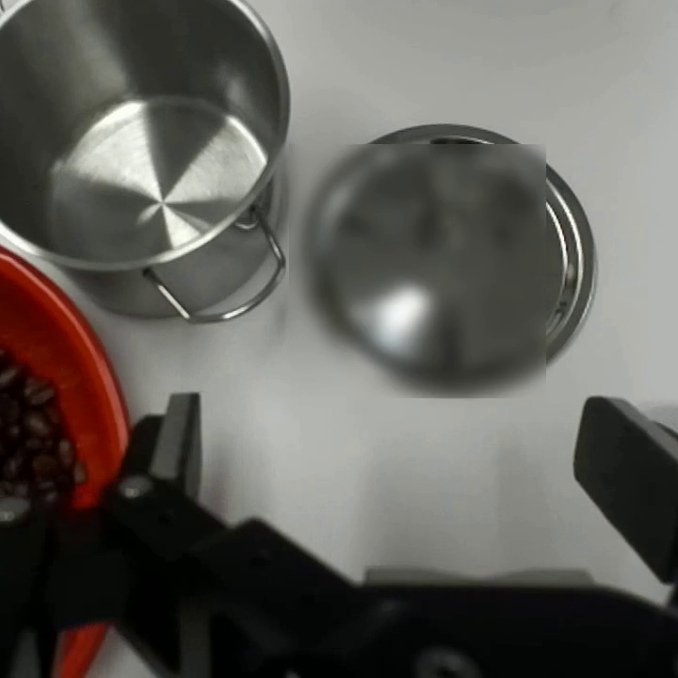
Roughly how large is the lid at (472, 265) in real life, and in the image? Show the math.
Actual size: about 8.7 cm
Endpoints: (310, 265), (561, 265)
Size in the image = 561 - 310 = 251 px
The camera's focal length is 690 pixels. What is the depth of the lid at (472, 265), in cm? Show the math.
Depth = focal length * actual size / size in the image = 690 * 8.7 / 251 = 23.9 cm
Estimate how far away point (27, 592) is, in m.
0.090
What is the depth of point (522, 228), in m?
0.244
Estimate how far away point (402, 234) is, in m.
0.248
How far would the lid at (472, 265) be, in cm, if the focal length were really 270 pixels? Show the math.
Depth = focal length * actual size / size in the image = 270 * 8.7 / 251 = 9.4 cm
